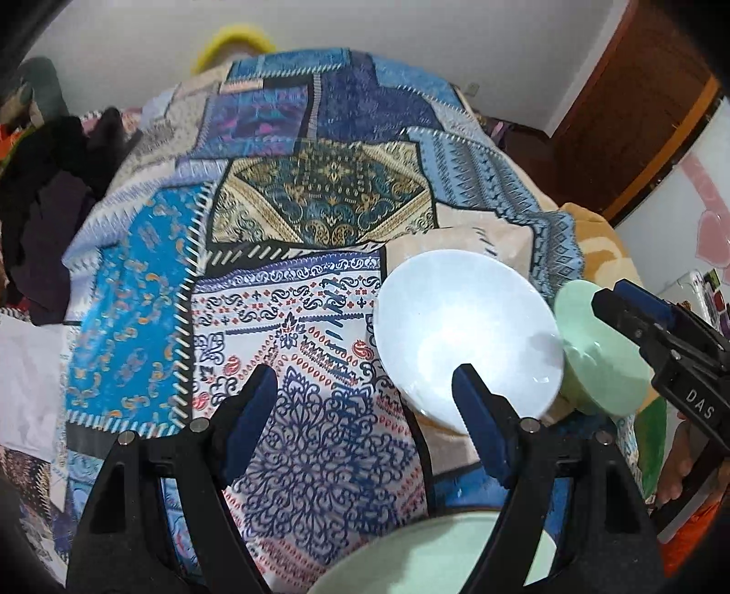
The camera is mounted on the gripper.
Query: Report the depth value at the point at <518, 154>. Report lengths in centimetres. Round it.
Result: I'd estimate 144 cm.
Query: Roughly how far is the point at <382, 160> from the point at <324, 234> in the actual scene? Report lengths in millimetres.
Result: Roughly 139 mm in a straight line.
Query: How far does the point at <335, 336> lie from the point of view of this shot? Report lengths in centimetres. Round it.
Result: It's about 20 cm away.
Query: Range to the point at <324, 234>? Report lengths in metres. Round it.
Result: Depth: 0.26 m.
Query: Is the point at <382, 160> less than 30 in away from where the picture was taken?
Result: yes
